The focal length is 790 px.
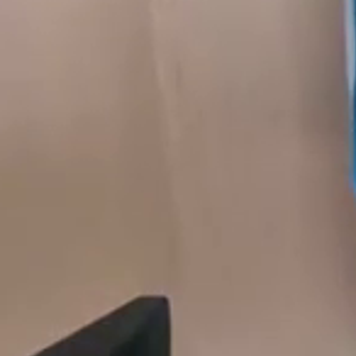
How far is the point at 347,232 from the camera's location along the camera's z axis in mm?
139

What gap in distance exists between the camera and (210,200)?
0.450ft

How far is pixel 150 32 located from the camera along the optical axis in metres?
0.13

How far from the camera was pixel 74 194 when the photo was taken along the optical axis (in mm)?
137

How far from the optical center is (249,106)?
0.14m

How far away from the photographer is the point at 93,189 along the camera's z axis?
0.14 metres

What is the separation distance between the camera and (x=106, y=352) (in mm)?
90

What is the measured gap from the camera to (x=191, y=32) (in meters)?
0.13

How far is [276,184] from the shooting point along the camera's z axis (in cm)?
13.7
